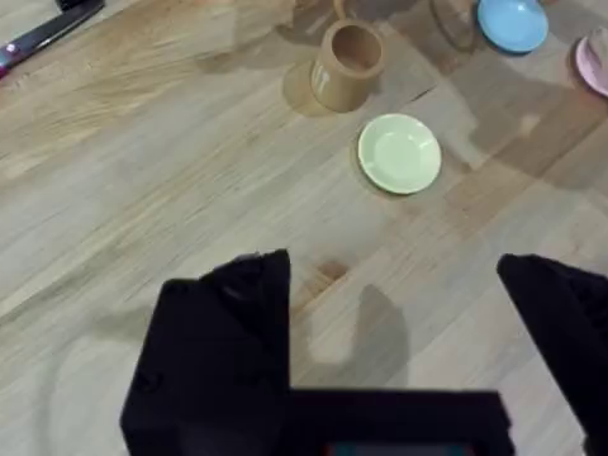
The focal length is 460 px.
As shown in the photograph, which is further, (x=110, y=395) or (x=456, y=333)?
(x=456, y=333)

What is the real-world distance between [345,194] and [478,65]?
0.208 meters

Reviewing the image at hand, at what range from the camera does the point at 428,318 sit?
0.404 m

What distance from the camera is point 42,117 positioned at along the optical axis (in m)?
0.386

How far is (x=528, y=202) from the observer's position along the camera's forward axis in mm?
453

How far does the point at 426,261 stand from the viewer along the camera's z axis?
1.369 feet

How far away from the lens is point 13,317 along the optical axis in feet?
1.124

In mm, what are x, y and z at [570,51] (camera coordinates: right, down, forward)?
(289, -192, 510)

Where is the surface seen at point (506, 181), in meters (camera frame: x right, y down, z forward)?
(0.196, -0.045, 0.454)

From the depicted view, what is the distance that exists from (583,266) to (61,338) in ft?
1.523

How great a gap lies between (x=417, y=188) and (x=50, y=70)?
340 mm

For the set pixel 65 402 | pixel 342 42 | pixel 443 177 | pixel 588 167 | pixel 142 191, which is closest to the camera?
pixel 65 402

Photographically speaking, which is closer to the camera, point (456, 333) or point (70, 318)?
point (70, 318)

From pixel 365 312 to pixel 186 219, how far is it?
171mm

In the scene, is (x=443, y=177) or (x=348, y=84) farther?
(x=443, y=177)

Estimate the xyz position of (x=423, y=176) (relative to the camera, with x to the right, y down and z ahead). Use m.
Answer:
(0.110, -0.047, 0.429)

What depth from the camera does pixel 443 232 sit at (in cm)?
42.8

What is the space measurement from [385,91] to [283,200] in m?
0.154

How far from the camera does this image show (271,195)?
406mm

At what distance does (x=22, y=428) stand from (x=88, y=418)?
45mm

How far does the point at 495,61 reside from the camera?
48.9 cm

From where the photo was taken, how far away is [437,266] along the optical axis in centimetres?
41.8

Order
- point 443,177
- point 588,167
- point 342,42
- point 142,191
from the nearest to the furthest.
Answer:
point 142,191 → point 342,42 → point 443,177 → point 588,167
